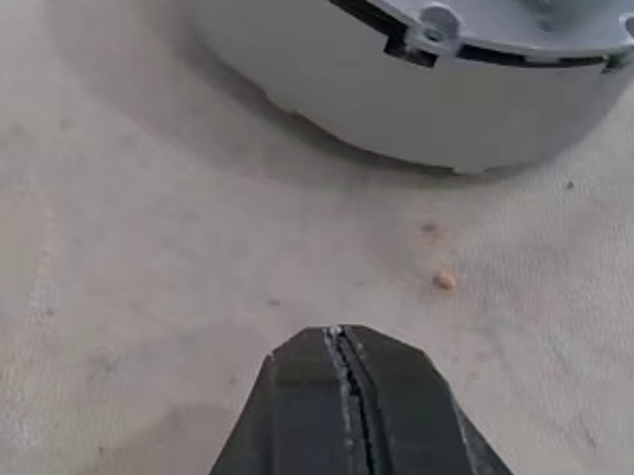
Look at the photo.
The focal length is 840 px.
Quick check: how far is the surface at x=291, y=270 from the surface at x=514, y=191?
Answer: 4.5 centimeters
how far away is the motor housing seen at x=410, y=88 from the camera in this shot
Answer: 12.7 centimeters
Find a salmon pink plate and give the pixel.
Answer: I don't see a salmon pink plate.
